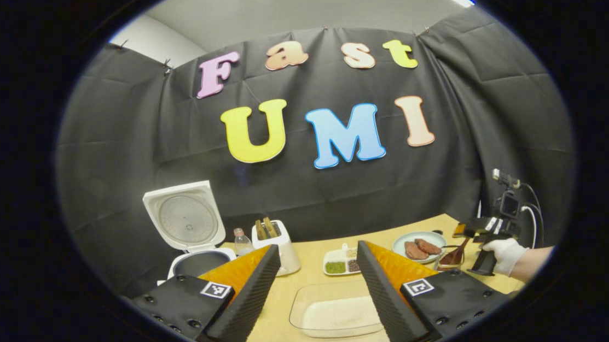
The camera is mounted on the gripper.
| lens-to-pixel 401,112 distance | 806mm. |
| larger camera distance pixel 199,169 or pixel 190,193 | Pixel 199,169. |
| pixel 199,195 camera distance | 487mm. |
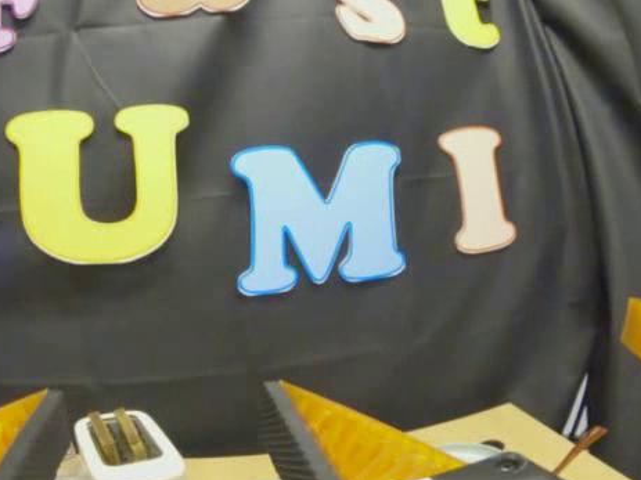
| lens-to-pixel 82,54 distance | 742mm. |
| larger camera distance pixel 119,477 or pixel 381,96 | Pixel 381,96. |
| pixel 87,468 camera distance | 511mm. |
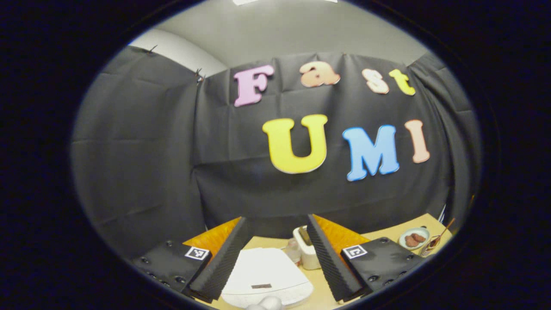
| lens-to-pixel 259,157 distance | 779mm. |
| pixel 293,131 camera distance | 755mm. |
